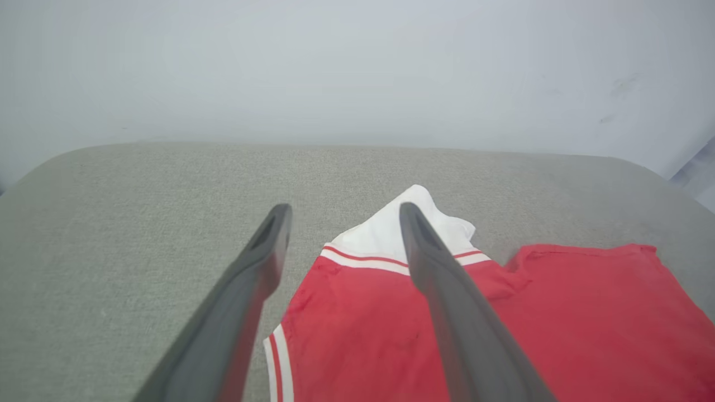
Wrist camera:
[request] Depth to the garment @ (566,328), please.
Options: 5.3 in | 9.4 in
[reply] 9.4 in
[request] The spot at (202,271) further away than the spot at (586,77)?
Options: Yes | No
[reply] No
[request] Give me the depth of the spot at (65,350).
Options: 3.8 in | 7.2 in
[reply] 7.2 in
[request] depth of the spot at (266,158)
Options: 9.4 in | 15.7 in
[reply] 15.7 in
[request] In terms of distance from the camera, does the spot at (215,37) exceed the spot at (290,95)?
Options: No | Yes
[reply] No
[request] I want to know how far the spot at (190,21) is from the camera.
Options: 11.2 in | 26.6 in | 17.3 in
[reply] 17.3 in
